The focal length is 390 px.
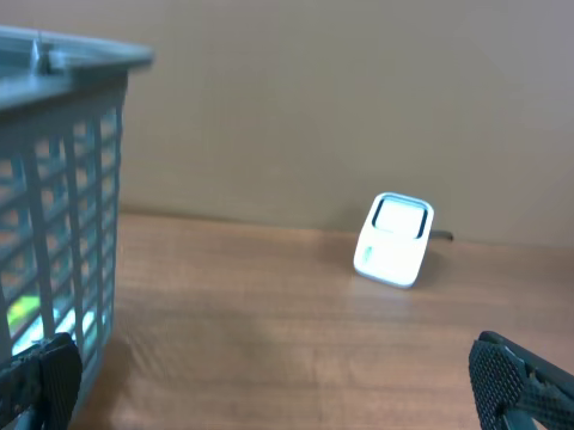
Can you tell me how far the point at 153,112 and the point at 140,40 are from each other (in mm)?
101

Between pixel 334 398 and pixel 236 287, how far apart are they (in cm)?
19.2

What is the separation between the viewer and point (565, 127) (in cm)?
61.2

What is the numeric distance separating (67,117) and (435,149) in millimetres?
557

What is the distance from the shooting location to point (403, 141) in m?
0.61

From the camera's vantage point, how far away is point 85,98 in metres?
0.21

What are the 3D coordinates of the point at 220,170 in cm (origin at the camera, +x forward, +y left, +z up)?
(62.7, 10.8, 7.2)

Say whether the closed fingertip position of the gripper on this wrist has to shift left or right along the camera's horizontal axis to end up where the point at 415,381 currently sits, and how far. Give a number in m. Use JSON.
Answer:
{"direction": "right", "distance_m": 0.133}

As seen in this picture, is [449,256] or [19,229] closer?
[19,229]

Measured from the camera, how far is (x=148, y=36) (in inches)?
20.94

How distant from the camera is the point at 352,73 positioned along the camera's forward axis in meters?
0.56

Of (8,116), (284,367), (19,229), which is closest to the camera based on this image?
(8,116)

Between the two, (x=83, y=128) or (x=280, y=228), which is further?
(x=280, y=228)

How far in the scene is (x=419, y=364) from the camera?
0.41 metres

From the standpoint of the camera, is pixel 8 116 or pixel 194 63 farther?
pixel 194 63

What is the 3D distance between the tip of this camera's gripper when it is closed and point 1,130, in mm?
135

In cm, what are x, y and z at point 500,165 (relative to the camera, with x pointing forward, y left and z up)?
(64.0, -35.0, 8.1)

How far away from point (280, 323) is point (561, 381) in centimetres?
39.5

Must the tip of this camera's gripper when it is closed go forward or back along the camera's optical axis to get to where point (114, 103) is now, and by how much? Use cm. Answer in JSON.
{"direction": "forward", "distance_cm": 15.6}

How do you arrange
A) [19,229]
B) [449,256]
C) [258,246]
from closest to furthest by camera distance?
[19,229]
[258,246]
[449,256]

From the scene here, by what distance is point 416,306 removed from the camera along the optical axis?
50.9 centimetres

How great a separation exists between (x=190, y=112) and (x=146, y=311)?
302 millimetres

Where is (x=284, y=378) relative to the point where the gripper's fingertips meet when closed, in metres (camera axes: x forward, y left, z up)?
(0.282, 0.000, -0.125)

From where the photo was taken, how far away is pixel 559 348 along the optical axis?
466mm

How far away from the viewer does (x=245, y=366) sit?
38.5cm

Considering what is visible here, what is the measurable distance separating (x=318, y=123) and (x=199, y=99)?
0.602 feet

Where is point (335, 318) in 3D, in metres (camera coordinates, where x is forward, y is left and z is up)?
(0.469, -0.058, -0.125)
